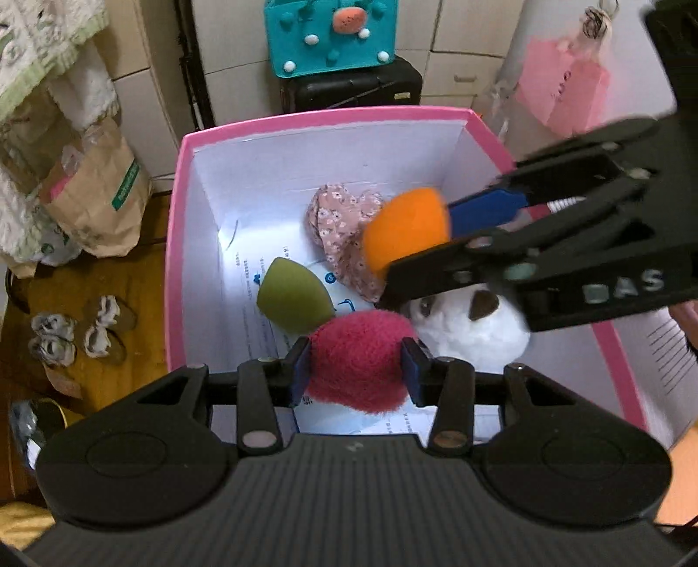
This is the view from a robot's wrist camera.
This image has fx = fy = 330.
What's the distance from my viewpoint to the spot at pixel column 332, row 431? 18.0 centimeters
How far away from the viewer does the spot at pixel column 183, row 159 sit? 15.6 centimeters
Tell me: the spot at pixel column 225, row 295 or the spot at pixel column 510, row 84, which is nearer the camera? The spot at pixel column 225, row 295
Depth reading at the spot at pixel column 378, row 150? 21.8 centimeters
